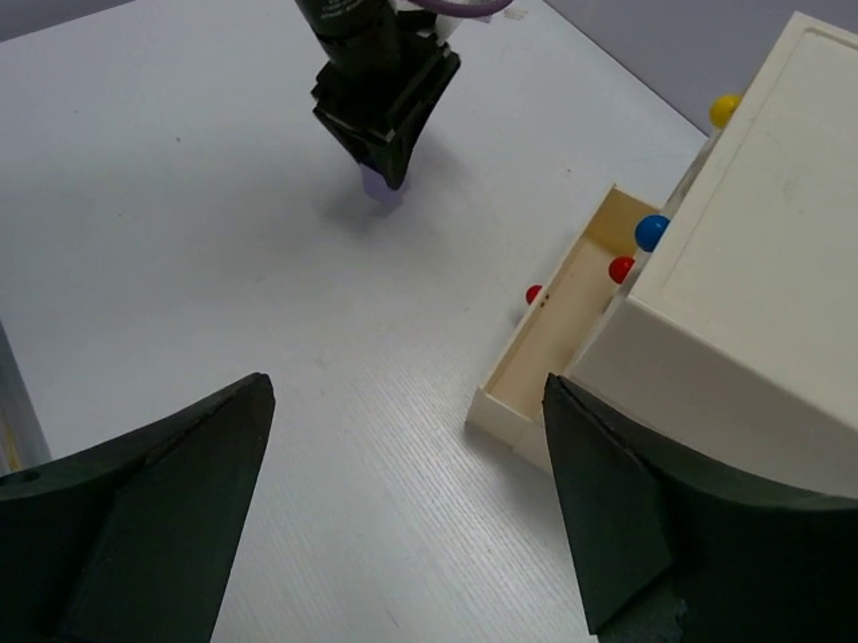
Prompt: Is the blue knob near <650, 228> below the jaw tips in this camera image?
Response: No.

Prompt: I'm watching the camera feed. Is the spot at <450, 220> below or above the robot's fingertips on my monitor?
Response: Above.

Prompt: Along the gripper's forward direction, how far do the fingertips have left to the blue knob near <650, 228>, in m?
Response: 0.12 metres.

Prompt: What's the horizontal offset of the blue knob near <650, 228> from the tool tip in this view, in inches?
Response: 5 inches right.

